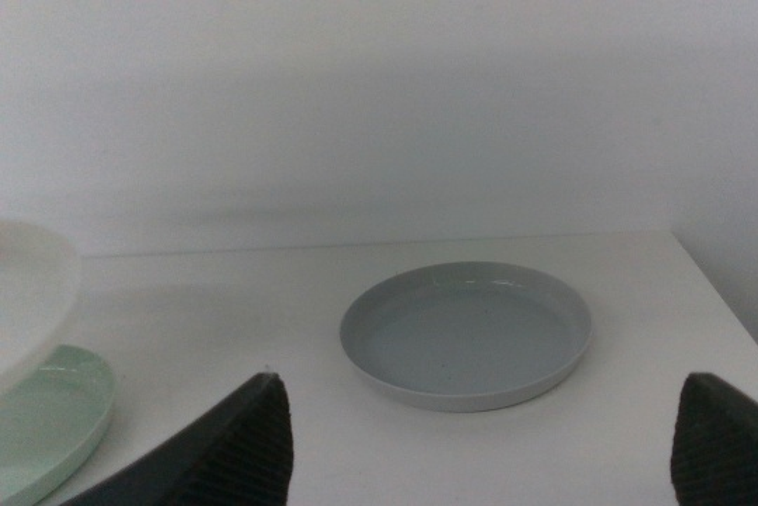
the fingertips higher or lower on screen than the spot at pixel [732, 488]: higher
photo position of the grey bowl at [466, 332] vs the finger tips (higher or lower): higher
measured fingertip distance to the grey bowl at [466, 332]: 14.6 in
